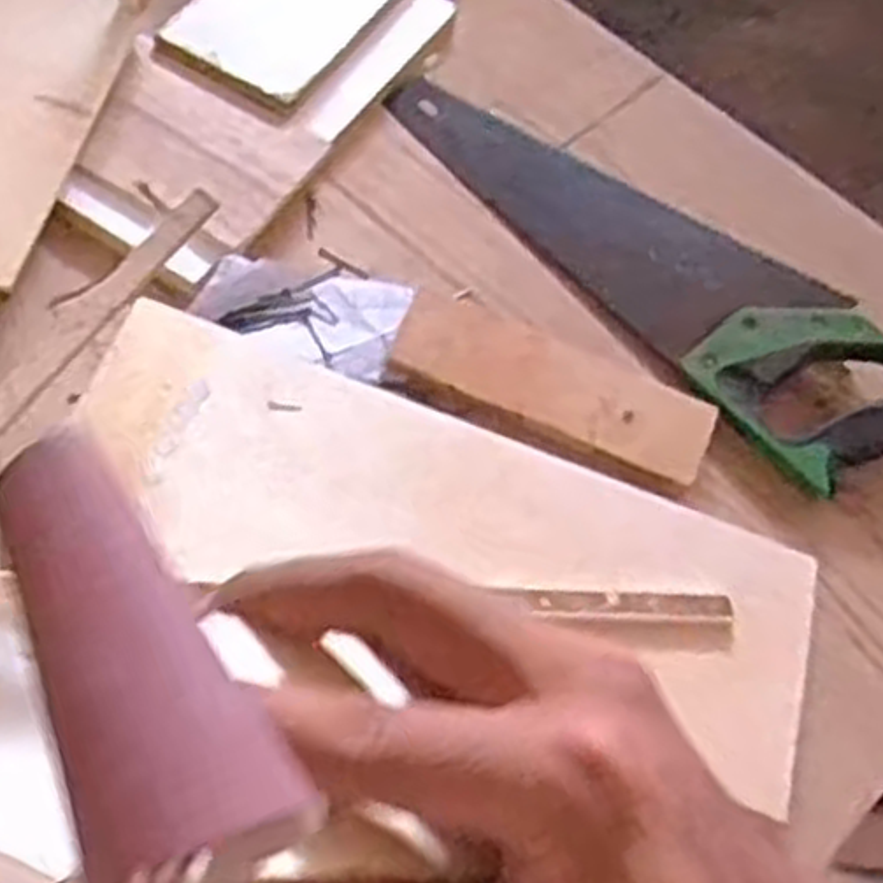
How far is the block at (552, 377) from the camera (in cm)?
80.9
